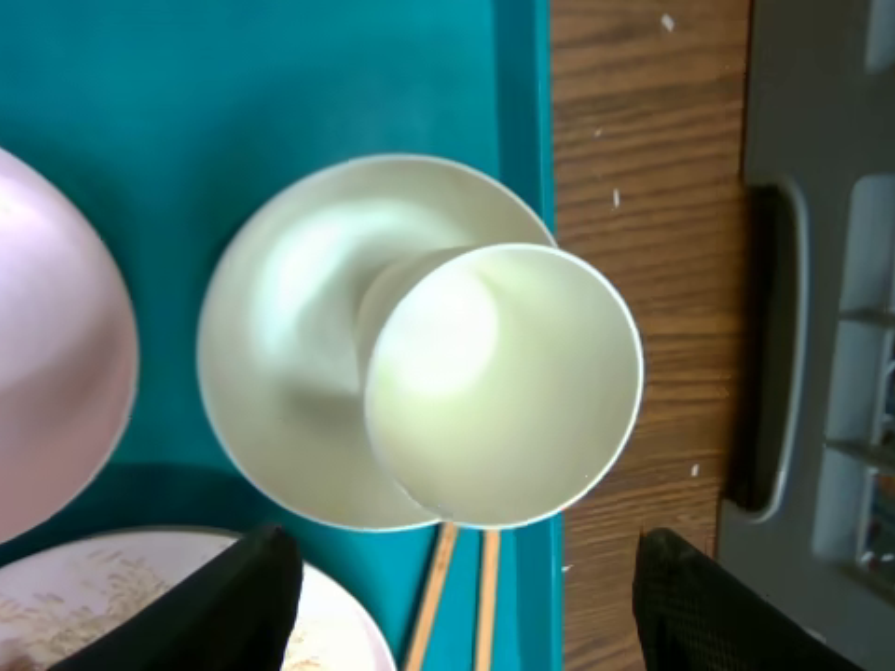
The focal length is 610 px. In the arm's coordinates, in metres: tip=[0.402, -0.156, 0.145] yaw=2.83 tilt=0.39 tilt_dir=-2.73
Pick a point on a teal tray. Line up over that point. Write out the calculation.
Teal tray: at (172, 103)
Spot straight below the gripper: (359, 358)
Gap right in the picture ≈ -0.057 m
Gap up in the picture ≈ 0.087 m
Picture right, in the arm's axes = (cos(yaw), sin(yaw)) = (cos(2.83), sin(2.83)) = (-0.952, 0.307)
Picture up, in the arm's axes = (-sin(yaw), cos(yaw)) = (-0.307, -0.952)
Move = gap right × picture right + gap up × picture up = -0.057 × (-0.952, 0.307) + 0.087 × (-0.307, -0.952) = (0.028, -0.100) m
New position = tip + move = (0.402, -0.156) + (0.028, -0.100) = (0.430, -0.256) m
Length of the move = √(0.028² + (-0.100)²) = 0.104 m
Lined up already (within 0.02 m)? 0.104 ≥ 0.02, so no
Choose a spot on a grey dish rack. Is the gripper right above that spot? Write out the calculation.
Grey dish rack: at (892, 522)
Spot straight below the gripper: (359, 358)
Gap right in the picture ≈ 0.188 m
Gap up in the picture ≈ -0.061 m
Picture right, in the arm's axes = (cos(yaw), sin(yaw)) = (cos(2.83), sin(2.83)) = (-0.952, 0.307)
Picture up, in the arm's axes = (-sin(yaw), cos(yaw)) = (-0.307, -0.952)
Move = gap right × picture right + gap up × picture up = 0.188 × (-0.952, 0.307) + (-0.061) × (-0.307, -0.952) = (-0.160, 0.116) m
New position = tip + move = (0.402, -0.156) + (-0.160, 0.116) = (0.242, -0.040) m
Length of the move = √((-0.160)² + 0.116²) = 0.198 m
Lined up (within 0.02 m)? 0.198 ≥ 0.02, so no
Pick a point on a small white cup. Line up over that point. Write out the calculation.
Small white cup: at (498, 345)
Spot straight below the gripper: (359, 358)
Gap right in the picture ≈ 0.049 m
Gap up in the picture ≈ 0.003 m
Picture right, in the arm's axes = (cos(yaw), sin(yaw)) = (cos(2.83), sin(2.83)) = (-0.952, 0.307)
Picture up, in the arm's axes = (-sin(yaw), cos(yaw)) = (-0.307, -0.952)
Move = gap right × picture right + gap up × picture up = 0.049 × (-0.952, 0.307) + 0.003 × (-0.307, -0.952) = (-0.048, 0.012) m
New position = tip + move = (0.402, -0.156) + (-0.048, 0.012) = (0.354, -0.144) m
Length of the move = √((-0.048)² + 0.012²) = 0.049 m
Lined up already (within 0.02 m)? 0.049 ≥ 0.02, so no
